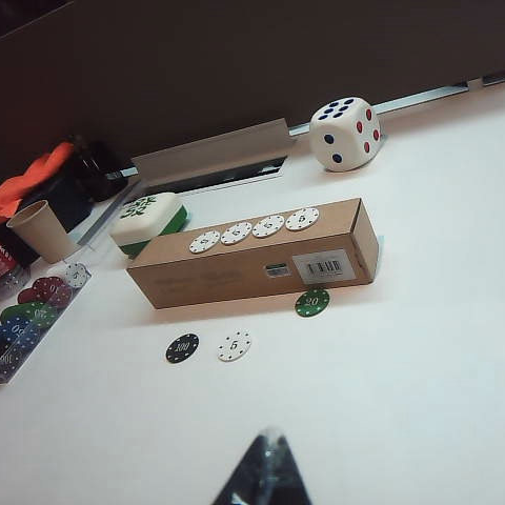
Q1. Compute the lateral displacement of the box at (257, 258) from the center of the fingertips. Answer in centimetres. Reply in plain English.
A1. 6.2 cm to the left, approximately.

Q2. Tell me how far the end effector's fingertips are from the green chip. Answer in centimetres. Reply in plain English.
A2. 40.9 cm, roughly.

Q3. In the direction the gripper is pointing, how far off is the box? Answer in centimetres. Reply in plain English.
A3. Approximately 37.1 cm.

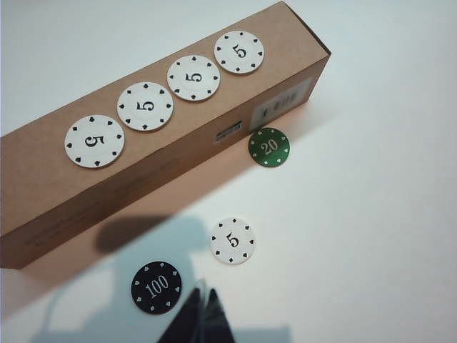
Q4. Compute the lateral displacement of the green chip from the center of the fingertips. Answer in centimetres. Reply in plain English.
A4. 4.0 cm to the right, approximately.

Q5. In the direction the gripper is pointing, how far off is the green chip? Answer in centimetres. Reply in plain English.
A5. Approximately 21.0 cm.

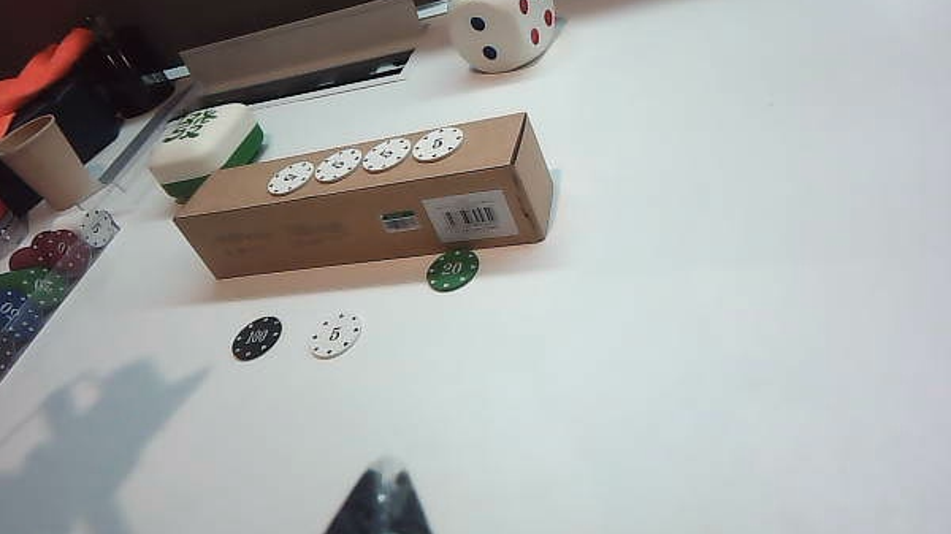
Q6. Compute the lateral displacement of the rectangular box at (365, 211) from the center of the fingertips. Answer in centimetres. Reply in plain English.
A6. 6.2 cm to the left, approximately.

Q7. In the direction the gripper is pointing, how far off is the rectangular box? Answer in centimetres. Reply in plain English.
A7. Approximately 37.3 cm.

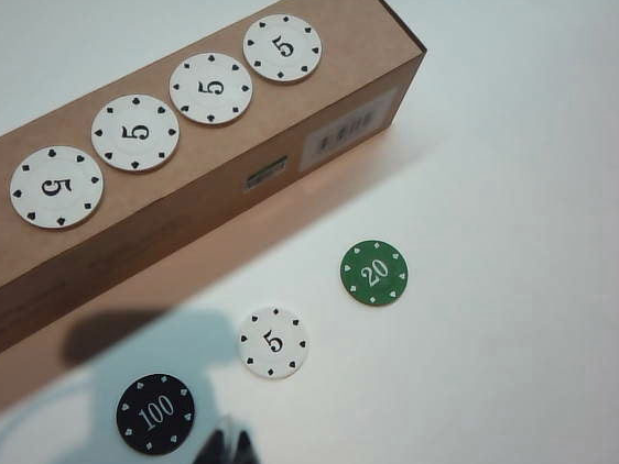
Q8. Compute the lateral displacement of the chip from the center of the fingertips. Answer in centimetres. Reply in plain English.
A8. 6.4 cm to the right, approximately.

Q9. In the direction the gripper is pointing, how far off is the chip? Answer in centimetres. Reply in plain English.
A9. Approximately 18.1 cm.

